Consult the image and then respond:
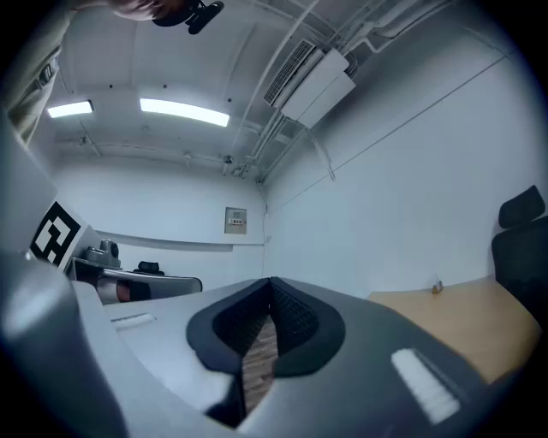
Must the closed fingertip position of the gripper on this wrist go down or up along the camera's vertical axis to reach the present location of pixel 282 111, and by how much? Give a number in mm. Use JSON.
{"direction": "up", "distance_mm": 1366}

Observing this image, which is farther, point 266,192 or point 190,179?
point 266,192

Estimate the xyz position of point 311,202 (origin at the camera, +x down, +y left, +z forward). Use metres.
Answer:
(-0.194, -0.588, 1.784)

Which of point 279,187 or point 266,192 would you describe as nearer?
point 279,187

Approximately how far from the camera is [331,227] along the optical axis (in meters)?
1.443

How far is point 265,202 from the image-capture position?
3049mm

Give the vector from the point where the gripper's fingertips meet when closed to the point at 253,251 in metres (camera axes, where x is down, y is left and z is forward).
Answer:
(0.685, 0.347, 2.538)

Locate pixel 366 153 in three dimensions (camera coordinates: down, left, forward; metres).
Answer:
(-0.666, -1.025, 1.115)

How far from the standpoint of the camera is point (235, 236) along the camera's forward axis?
2548mm

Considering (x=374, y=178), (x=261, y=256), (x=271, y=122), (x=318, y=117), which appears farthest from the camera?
(x=261, y=256)

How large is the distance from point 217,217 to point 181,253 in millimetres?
955

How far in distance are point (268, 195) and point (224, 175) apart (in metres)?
1.110

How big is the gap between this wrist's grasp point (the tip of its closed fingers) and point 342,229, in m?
1.460

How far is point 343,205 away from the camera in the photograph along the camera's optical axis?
1.338m

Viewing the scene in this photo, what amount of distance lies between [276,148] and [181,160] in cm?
205.6

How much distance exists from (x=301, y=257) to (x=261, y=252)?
1.131m

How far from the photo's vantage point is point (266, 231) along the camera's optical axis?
2793 mm

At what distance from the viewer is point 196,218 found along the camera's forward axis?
2.287 m

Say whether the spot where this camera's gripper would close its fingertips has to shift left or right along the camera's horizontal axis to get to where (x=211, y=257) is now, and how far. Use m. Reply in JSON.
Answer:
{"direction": "left", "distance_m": 1.090}

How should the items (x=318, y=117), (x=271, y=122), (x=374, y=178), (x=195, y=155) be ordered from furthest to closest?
(x=195, y=155)
(x=271, y=122)
(x=318, y=117)
(x=374, y=178)

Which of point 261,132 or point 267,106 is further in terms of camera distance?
point 261,132

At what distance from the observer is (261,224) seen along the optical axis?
2.894 m

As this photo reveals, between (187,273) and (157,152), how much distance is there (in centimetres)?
246.2

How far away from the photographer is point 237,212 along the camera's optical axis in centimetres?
272.1

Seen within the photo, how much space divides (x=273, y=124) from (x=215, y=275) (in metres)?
2.824

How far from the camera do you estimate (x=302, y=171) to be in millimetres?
2010

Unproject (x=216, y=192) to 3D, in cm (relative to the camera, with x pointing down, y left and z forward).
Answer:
(-51.0, 114.4, 262.0)
